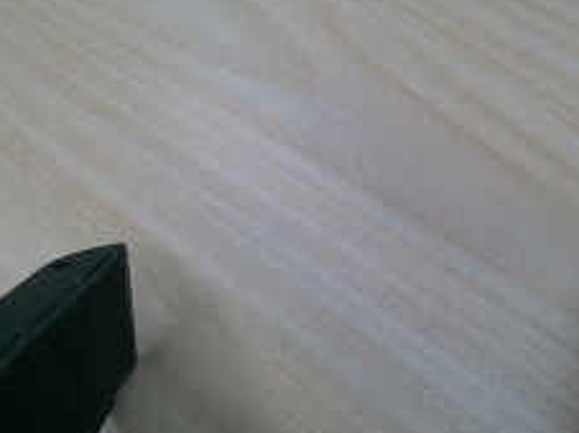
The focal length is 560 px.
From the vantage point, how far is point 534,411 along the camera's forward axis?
3.58 inches

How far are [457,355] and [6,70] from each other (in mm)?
121

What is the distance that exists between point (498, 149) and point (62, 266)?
88 mm

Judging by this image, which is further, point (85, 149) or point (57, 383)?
point (85, 149)

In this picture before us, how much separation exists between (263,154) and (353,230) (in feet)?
0.087

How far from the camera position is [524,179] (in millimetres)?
113

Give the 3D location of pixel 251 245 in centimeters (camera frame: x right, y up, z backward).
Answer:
(-0.7, -0.6, -11.0)

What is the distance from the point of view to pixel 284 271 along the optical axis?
107mm

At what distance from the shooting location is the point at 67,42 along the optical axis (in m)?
0.140

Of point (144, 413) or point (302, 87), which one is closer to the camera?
point (144, 413)

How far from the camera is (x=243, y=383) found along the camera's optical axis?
97mm

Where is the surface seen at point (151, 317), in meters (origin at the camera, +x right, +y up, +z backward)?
(-0.025, -0.019, -0.105)

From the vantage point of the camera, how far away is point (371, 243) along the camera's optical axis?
10.9 cm

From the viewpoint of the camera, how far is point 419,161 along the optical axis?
0.384 feet

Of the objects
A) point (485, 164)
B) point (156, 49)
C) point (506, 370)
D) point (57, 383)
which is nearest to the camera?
point (57, 383)

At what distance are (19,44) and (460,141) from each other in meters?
0.108

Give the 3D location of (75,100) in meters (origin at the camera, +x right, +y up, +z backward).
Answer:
(-0.049, 0.027, -0.131)

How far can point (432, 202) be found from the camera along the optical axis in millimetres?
112

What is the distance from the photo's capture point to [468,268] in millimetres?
104

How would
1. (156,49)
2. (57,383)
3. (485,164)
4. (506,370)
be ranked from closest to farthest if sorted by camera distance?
1. (57,383)
2. (506,370)
3. (485,164)
4. (156,49)

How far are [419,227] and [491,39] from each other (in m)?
0.056
